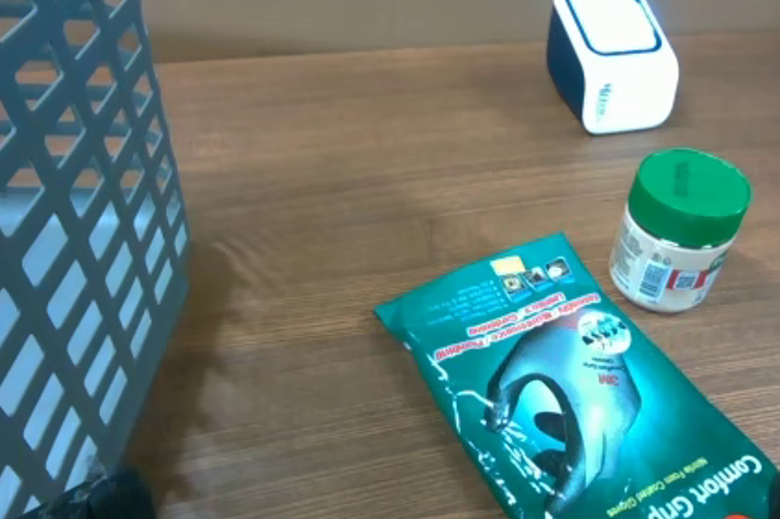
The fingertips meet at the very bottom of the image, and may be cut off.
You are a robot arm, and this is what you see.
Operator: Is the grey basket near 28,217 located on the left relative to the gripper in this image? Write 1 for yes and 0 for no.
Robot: 1
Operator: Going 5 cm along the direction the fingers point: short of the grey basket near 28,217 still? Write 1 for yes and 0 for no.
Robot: 1
